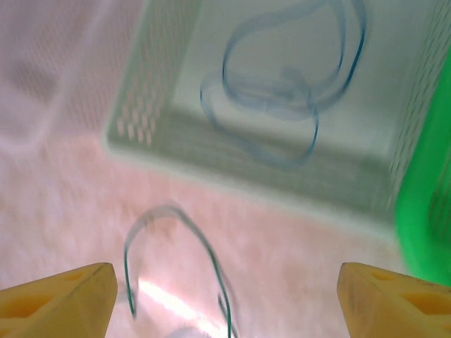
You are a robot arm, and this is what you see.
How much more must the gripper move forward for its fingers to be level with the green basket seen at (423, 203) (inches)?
About 2.7 inches along the axis.
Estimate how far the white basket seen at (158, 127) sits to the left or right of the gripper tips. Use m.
About 0.075 metres to the left.
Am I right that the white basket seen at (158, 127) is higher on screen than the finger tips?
Yes.
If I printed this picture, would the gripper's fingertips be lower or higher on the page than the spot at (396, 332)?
In the picture, the gripper's fingertips appear higher than the spot at (396, 332).
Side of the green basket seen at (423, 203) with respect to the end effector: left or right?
Right, as far as I can tell.
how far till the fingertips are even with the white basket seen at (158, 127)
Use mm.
About 234 millimetres along the axis.
